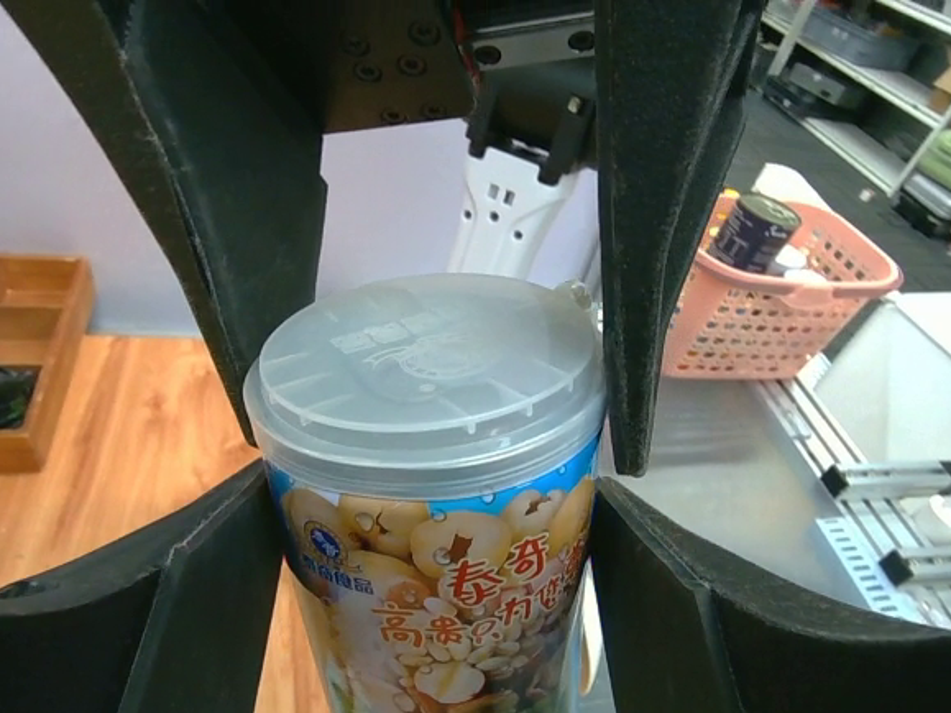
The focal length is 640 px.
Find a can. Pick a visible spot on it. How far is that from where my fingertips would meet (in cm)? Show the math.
Where the fingertips would meet: pixel (440, 480), depth ≈ 14.9 cm
Can: pixel (759, 225), depth ≈ 70.3 cm
Ahead = object depth - fingertip depth = 70.3 - 14.9 = 55.4 cm
Right of the fingertips ≈ 34.9 cm
Down from the fingertips ≈ -21.1 cm
Straight-line distance = √(ahead² + right² + down²) = √(55.4² + 34.9² + (-21.1)²) = 68.8 cm
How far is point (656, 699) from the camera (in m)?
0.090
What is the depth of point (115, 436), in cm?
59.7
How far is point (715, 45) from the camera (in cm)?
7.8
